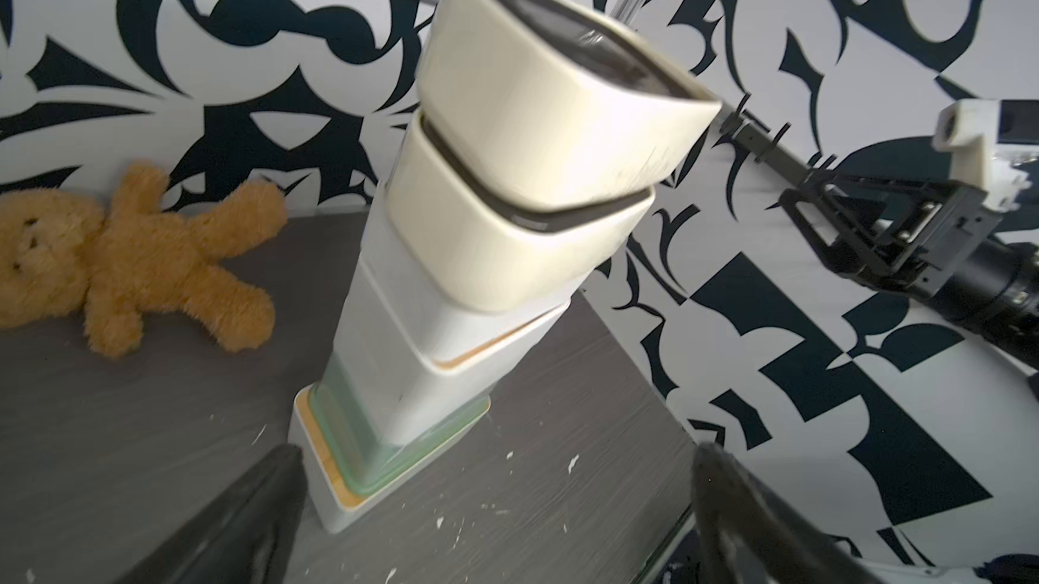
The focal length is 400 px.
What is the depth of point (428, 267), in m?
0.226
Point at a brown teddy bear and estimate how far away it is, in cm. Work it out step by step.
Location: (52, 257)
Edge pixels: (109, 356), (131, 164)
Apparent size = √((131 - 109)² + (356 - 164)²) = 193 px
Physical size ≈ 21.3 cm
Distance from the camera = focal length · physical size / apparent size = 400 · 21.3 / 193 = 44.1 cm
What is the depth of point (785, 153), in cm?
66.6
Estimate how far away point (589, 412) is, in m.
0.716
